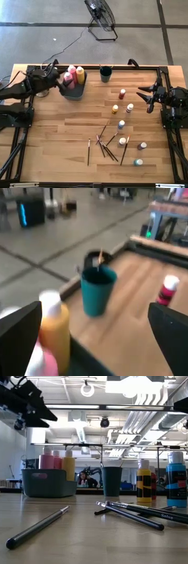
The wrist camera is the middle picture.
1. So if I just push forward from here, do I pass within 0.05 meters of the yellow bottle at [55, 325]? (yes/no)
No.
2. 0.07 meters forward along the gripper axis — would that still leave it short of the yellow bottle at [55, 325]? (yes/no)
Yes.
